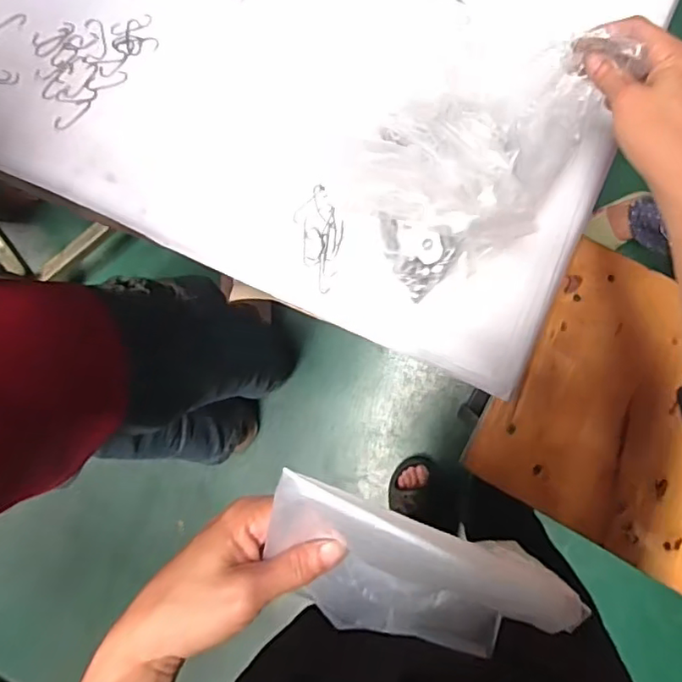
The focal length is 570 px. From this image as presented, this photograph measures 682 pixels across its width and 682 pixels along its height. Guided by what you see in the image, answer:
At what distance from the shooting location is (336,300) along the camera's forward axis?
1.674 ft

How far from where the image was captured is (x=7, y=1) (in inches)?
23.53

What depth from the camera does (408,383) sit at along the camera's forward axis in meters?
1.266

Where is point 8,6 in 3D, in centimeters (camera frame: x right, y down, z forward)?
(-34.1, -35.3, 59.7)

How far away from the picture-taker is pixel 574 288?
0.618 m

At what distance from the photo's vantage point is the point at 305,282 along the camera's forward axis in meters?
0.521

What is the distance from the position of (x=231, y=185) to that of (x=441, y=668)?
414mm

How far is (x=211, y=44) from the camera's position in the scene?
1.779 ft

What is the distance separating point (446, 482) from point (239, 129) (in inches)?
36.10

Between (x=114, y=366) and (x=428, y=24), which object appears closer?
(x=428, y=24)

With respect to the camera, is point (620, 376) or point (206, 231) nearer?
point (206, 231)

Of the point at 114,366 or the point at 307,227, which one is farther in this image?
the point at 114,366

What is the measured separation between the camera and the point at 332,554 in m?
0.347

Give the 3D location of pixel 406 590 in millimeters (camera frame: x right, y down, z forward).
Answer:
(43, 140, 357)

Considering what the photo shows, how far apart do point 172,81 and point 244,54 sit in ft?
0.250

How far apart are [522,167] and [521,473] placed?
0.350 meters

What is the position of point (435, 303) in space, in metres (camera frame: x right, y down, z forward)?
(0.087, -0.036, 0.497)

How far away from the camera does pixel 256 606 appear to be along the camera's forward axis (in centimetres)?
32.9

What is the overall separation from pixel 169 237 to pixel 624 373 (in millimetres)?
496

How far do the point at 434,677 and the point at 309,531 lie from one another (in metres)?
0.110

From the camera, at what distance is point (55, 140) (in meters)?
0.581
